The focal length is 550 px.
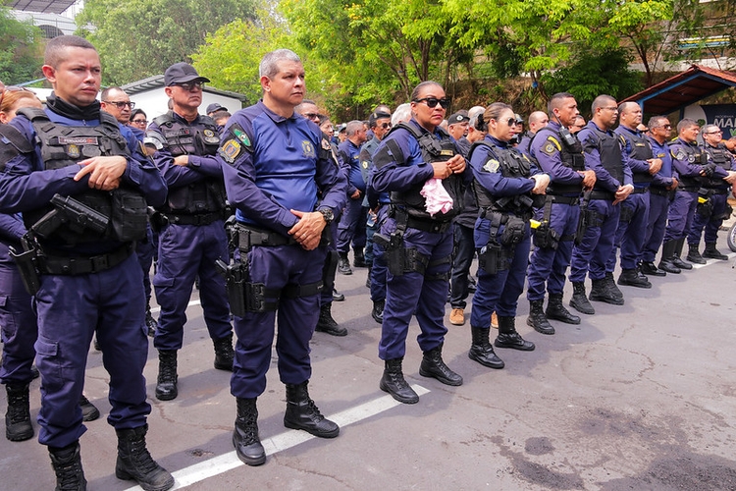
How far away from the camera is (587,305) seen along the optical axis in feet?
20.6

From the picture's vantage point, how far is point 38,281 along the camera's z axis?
2652 millimetres

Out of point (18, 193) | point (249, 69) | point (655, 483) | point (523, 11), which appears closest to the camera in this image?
point (18, 193)

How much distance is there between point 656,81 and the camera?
1753 centimetres

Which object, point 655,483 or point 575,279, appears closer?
point 655,483

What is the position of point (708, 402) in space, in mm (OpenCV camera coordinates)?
(2553, 1175, 4152)

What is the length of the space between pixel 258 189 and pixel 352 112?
23541mm

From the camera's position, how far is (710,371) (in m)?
4.72

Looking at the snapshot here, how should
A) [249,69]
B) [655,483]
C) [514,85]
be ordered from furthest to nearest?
1. [249,69]
2. [514,85]
3. [655,483]

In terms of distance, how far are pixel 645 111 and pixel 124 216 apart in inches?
563

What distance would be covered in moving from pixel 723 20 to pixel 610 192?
13.9m

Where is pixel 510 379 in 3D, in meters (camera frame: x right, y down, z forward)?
(1.16, 1.09, 4.48)

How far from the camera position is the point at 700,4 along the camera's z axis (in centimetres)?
1631

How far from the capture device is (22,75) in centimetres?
4225

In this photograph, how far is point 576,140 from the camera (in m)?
5.68

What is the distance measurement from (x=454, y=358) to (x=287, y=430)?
1861mm

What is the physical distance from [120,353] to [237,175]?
3.68ft

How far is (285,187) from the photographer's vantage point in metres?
3.24

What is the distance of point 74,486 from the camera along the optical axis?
2.77m

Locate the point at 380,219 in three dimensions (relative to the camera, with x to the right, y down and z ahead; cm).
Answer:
(11, -24, 503)

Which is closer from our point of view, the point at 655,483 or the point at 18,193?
the point at 18,193

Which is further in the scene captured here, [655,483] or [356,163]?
[356,163]

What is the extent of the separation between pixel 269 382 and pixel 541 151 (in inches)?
135
